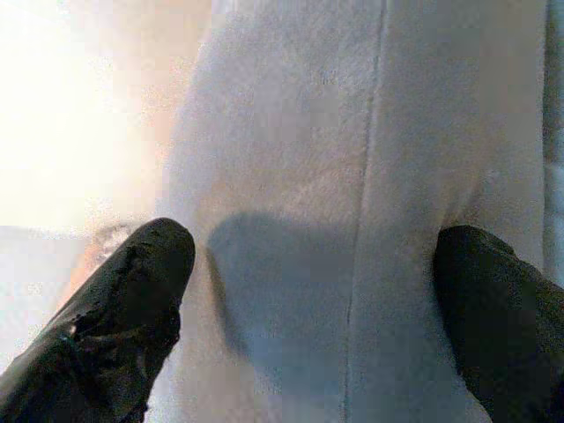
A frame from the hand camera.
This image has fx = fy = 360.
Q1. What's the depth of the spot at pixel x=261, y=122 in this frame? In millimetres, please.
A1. Approximately 99 mm

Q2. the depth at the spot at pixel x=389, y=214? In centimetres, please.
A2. Approximately 8.2 cm

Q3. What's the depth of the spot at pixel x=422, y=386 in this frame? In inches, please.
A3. Approximately 3.3 in

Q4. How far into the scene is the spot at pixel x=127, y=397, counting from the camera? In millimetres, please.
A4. Approximately 62 mm

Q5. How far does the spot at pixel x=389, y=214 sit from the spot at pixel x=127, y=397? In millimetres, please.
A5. Approximately 63 mm

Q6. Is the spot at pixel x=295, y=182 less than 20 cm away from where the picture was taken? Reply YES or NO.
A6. YES

